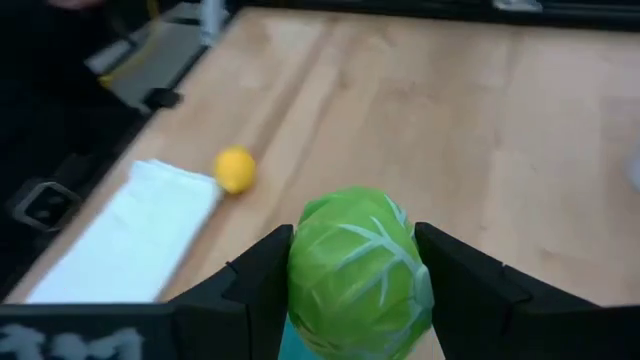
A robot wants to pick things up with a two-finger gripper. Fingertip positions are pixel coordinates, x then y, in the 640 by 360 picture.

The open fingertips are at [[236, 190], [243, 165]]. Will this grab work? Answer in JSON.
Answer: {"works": false, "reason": "too_narrow"}

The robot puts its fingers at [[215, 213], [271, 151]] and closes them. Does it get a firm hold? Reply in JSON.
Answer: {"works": true}

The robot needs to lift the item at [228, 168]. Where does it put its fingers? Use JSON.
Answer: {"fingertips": [[214, 194], [265, 161]]}

